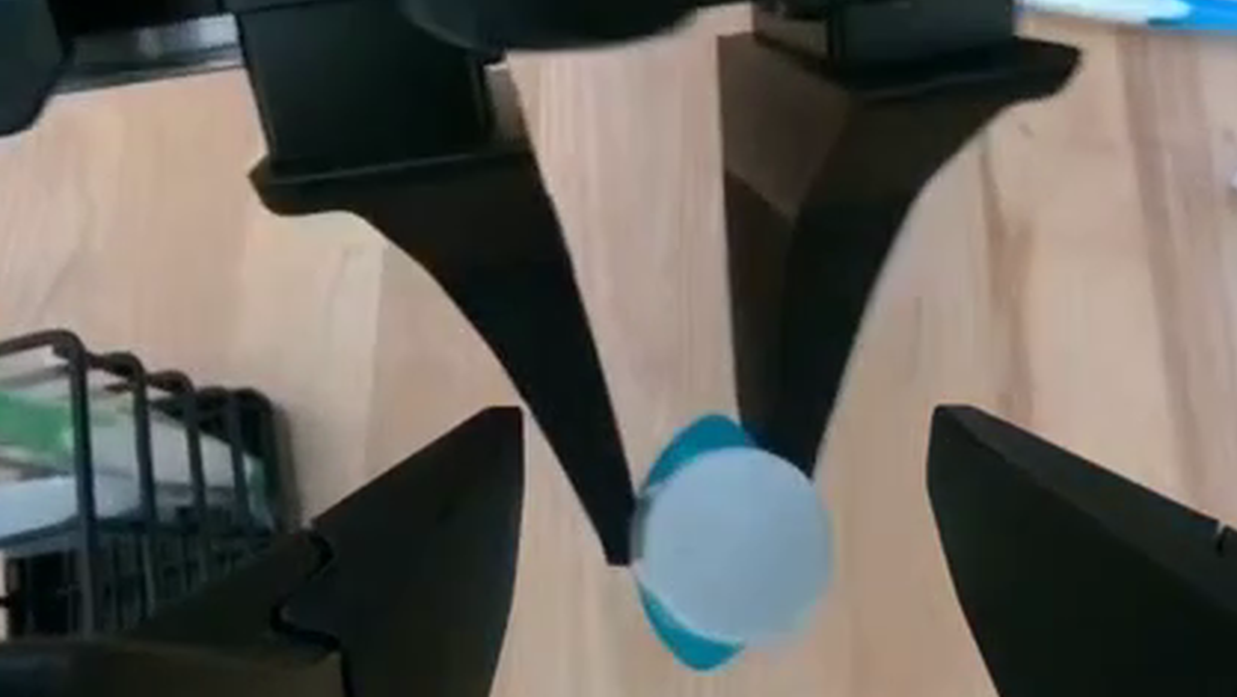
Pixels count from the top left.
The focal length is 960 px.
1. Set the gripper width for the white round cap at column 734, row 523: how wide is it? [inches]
0.9 inches
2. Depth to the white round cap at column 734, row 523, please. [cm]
11.0 centimeters
